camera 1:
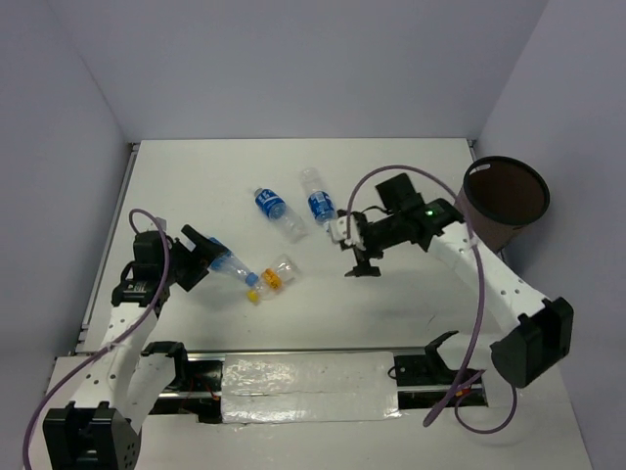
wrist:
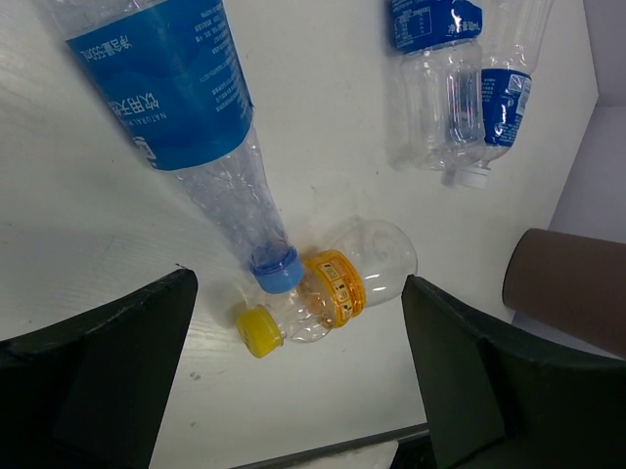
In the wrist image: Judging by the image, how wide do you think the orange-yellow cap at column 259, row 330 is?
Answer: About 2.6 centimeters across.
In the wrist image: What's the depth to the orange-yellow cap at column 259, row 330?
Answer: Somewhere near 25.3 centimeters.
